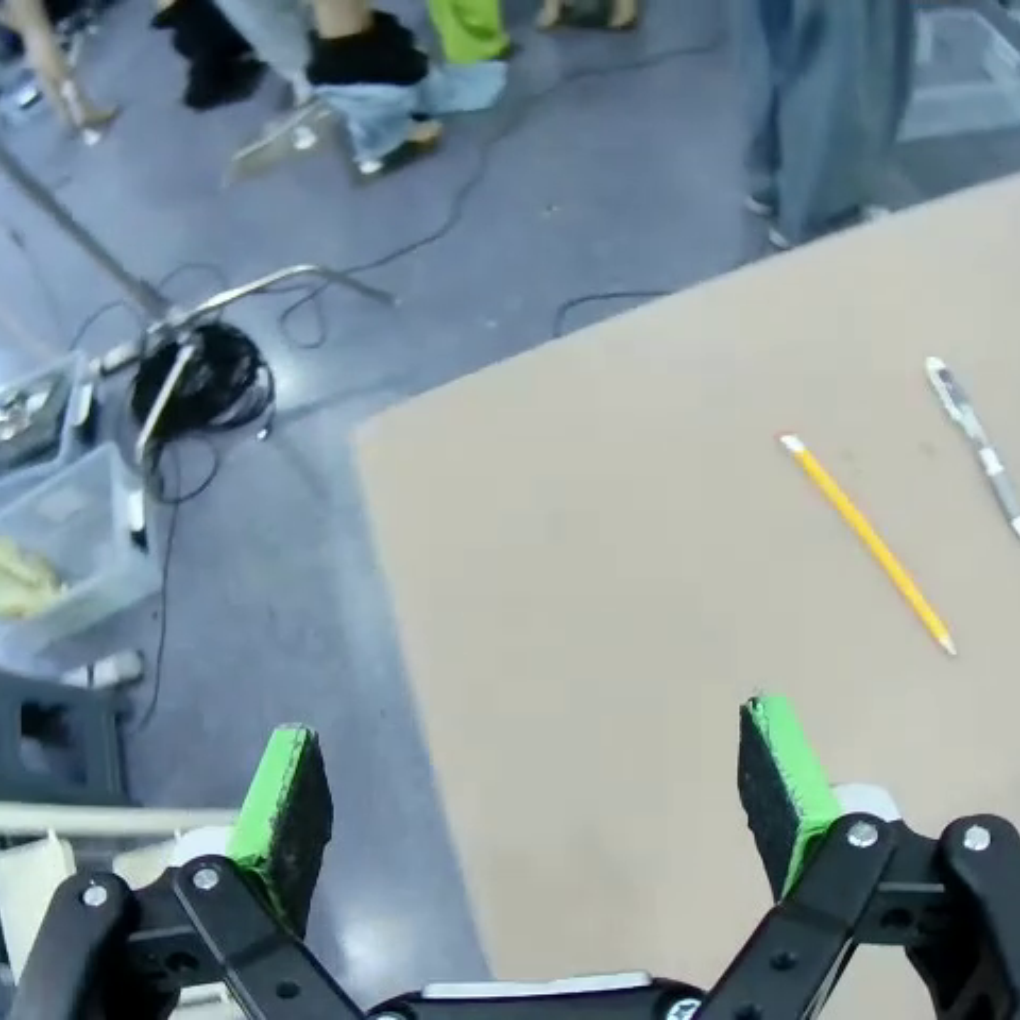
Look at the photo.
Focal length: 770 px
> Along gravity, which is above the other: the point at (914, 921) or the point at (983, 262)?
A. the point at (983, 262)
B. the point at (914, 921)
B.
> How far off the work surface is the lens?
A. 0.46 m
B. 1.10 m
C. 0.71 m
A.
